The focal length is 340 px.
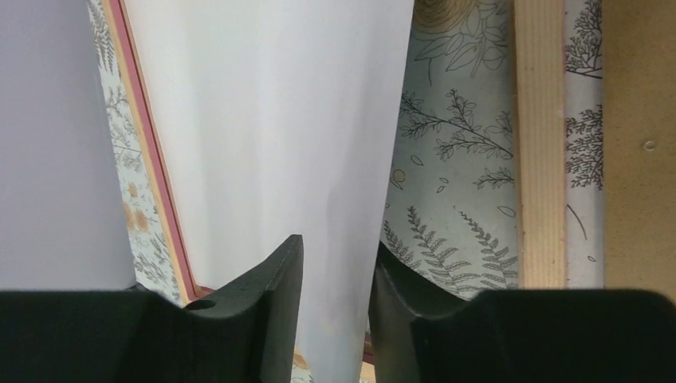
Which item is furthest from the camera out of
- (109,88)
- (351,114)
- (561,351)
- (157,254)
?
(157,254)

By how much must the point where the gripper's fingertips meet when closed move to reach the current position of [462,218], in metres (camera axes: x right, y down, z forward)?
(0.066, -0.007, 0.029)

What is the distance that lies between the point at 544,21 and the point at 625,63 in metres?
0.033

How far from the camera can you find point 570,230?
0.151 m

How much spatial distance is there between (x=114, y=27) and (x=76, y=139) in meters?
0.184

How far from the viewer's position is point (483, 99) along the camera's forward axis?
0.517ft

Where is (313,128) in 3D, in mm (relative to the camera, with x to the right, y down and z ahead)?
(-16, -41, 210)

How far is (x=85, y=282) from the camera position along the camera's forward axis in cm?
46.8

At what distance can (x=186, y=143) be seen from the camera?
0.310 meters

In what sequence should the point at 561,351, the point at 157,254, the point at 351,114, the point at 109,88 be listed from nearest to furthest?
the point at 561,351, the point at 351,114, the point at 109,88, the point at 157,254

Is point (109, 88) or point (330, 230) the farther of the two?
point (109, 88)

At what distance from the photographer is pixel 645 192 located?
0.432 feet

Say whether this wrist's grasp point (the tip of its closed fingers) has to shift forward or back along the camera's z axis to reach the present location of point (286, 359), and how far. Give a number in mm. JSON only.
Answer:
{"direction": "back", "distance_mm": 61}

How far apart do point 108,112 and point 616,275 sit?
1.554 ft

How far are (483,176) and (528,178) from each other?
0.065ft

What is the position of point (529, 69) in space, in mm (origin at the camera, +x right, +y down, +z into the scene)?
(80, -53, 144)

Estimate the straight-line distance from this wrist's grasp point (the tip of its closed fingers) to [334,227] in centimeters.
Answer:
6.2

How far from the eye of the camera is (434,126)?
174mm

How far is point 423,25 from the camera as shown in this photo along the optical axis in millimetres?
164

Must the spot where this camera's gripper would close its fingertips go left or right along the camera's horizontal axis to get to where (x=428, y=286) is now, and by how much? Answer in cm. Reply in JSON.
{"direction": "right", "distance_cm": 2.5}

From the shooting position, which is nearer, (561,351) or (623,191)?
(561,351)

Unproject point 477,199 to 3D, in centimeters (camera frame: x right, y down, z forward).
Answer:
(6.9, 0.2, 17.2)

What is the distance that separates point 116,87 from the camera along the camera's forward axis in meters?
0.362

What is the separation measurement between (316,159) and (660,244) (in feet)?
0.552

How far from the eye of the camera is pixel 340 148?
0.198 m

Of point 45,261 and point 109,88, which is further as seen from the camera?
point 45,261

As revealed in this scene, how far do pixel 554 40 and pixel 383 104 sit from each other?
2.96 inches
